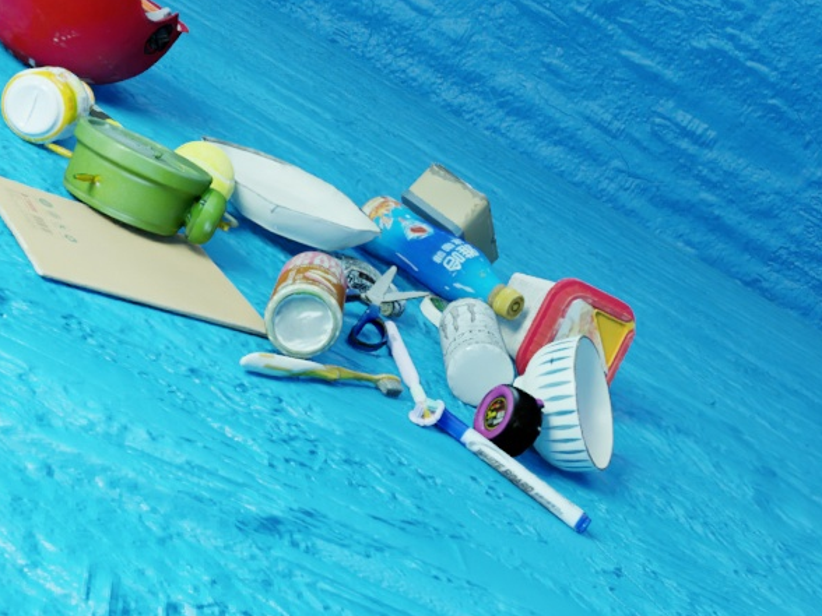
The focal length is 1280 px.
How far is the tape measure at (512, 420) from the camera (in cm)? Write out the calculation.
Edge pixels: (482, 399), (538, 437)
True size parallel to the image plane: about 5.5 cm
Size in the image = sqrt((538 - 482)^2 + (437 - 399)^2) = 68 px
Depth = focal length * true size / size in the image = 1280 * 5.5 / 68 = 103.5 cm
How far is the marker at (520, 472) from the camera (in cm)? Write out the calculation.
Edge pixels: (439, 415), (589, 528)
True size parallel to the image plane: about 14.6 cm
Size in the image = sqrt((589 - 439)^2 + (528 - 415)^2) = 188 px
Depth = focal length * true size / size in the image = 1280 * 14.6 / 188 = 99.4 cm
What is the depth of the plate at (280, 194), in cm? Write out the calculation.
Edge pixels: (204, 140), (362, 210)
True size parallel to the image plane: about 17.2 cm
Size in the image = sqrt((362 - 204)^2 + (210 - 140)^2) = 173 px
Depth = focal length * true size / size in the image = 1280 * 17.2 / 173 = 127.3 cm
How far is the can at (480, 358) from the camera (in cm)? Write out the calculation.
Edge pixels: (449, 302), (484, 396)
True size parallel to the image plane: about 9.1 cm
Size in the image = sqrt((484 - 449)^2 + (396 - 302)^2) = 100 px
Depth = focal length * true size / size in the image = 1280 * 9.1 / 100 = 116.5 cm
